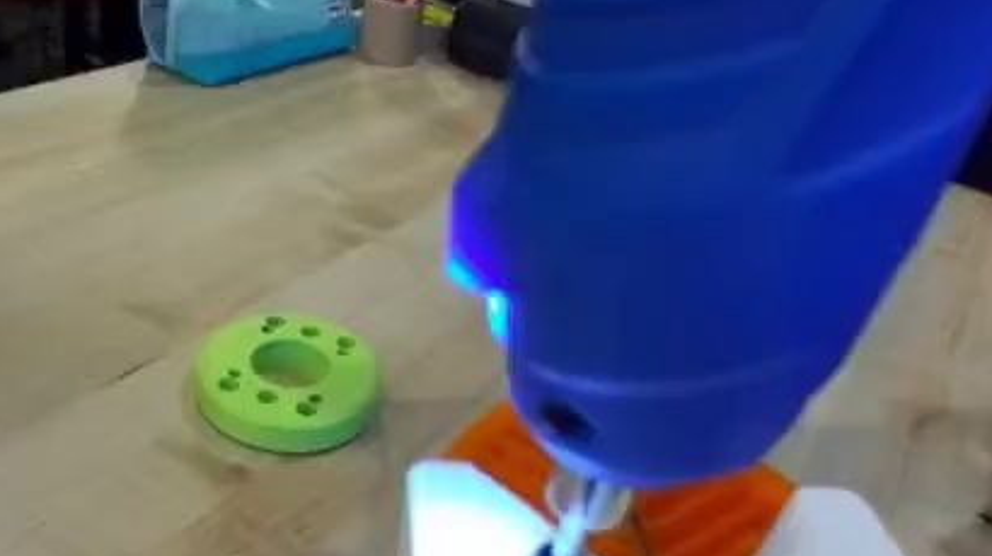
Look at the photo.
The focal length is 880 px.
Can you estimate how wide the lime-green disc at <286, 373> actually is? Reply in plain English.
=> It's about 8.7 centimetres across.
